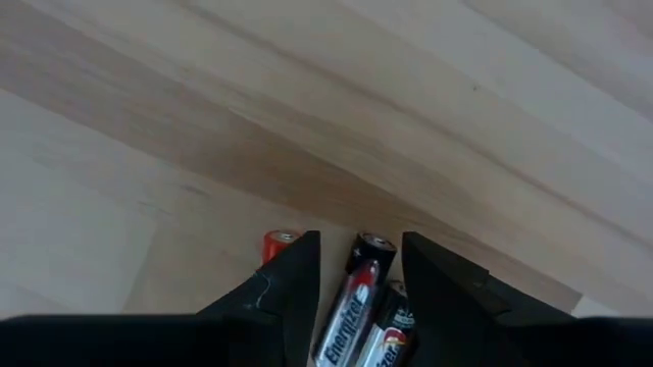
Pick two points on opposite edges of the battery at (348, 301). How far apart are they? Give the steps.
Actual size ≈ 1.2 cm
Edge pixels: (336, 297), (369, 309)
Apparent size = sqrt((369 - 336)^2 + (309 - 297)^2) = 35 px
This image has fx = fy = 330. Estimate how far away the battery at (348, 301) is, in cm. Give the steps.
Depth = focal length * actual size / apparent size = 330 * 1.2 / 35 = 11.3 cm
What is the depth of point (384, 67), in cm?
10.7
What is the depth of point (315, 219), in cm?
11.7
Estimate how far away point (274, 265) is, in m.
0.076
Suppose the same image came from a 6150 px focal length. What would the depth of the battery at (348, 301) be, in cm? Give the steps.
Depth = focal length * actual size / apparent size = 6150 * 1.2 / 35 = 210.9 cm
